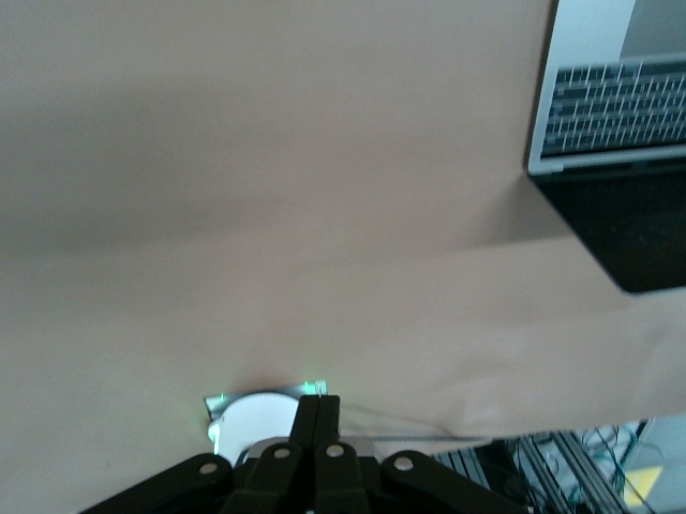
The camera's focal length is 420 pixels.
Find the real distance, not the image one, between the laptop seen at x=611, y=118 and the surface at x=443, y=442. I'd say 62.2 cm.
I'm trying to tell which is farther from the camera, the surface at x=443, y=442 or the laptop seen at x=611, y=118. The surface at x=443, y=442, by depth.
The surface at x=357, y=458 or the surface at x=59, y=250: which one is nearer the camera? The closer one is the surface at x=357, y=458.
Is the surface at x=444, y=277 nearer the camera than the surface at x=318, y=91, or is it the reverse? The surface at x=318, y=91.
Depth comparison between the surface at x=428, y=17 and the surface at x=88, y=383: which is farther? The farther one is the surface at x=88, y=383.
